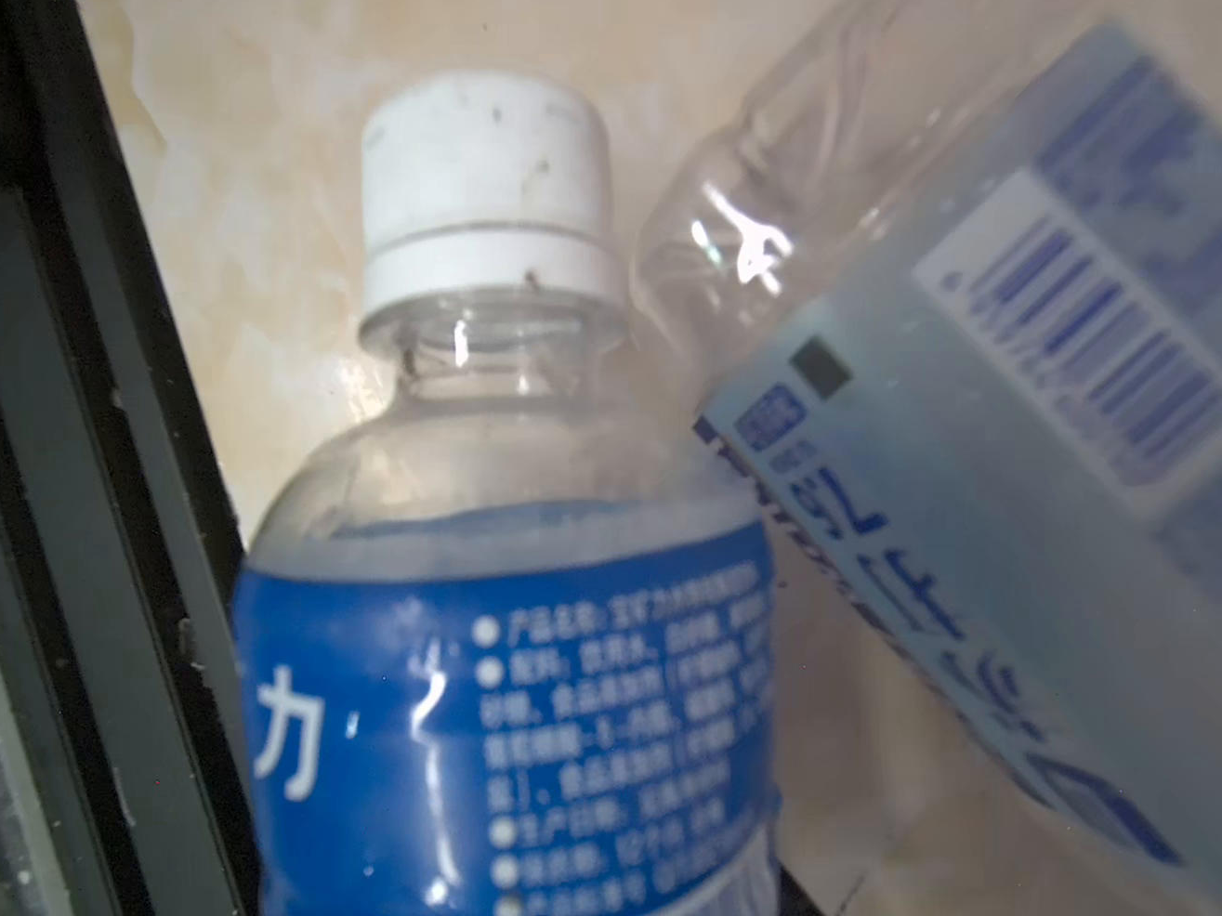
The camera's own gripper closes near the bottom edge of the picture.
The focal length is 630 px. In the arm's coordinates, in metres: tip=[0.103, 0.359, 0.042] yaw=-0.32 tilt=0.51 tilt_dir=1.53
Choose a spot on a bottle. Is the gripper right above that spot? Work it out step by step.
Bottle: at (1085, 414)
Where the gripper would land: (560, 792)
Error right in the image ≈ 0.058 m
Error up in the image ≈ 0.059 m
Image right, in the arm's axes = (cos(yaw), sin(yaw)) = (cos(-0.32), sin(-0.32)) = (0.949, -0.315)
Image up, in the arm's axes = (-sin(yaw), cos(yaw)) = (0.315, 0.949)
Move = error right × image right + error up × image up = 0.058 × (0.949, -0.315) + 0.059 × (0.315, 0.949) = (0.074, 0.038) m
Goal = tip + move = (0.103, 0.359) + (0.074, 0.038) = (0.177, 0.397) m
Length of the move = √(0.074² + 0.038²) = 0.083 m
Lined up (within 0.02 m)? 0.083 ≥ 0.02, so no
